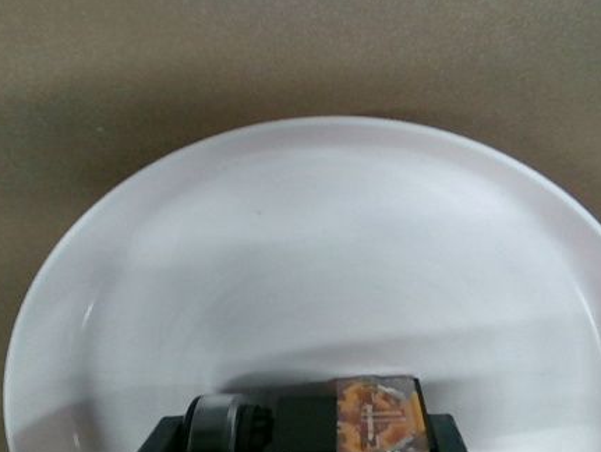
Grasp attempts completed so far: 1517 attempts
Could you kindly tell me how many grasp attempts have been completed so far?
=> So far, 1517 grasp attempts have been completed.
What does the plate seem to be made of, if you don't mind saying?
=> Glossy ceramic or plastic
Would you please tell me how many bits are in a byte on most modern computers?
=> Eight bits
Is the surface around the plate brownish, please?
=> Yes, it is.
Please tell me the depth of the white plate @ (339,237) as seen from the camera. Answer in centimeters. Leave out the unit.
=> 14.7
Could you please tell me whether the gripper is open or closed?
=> It's hard to tell, because only part of the gripper shows at the bottom edge.
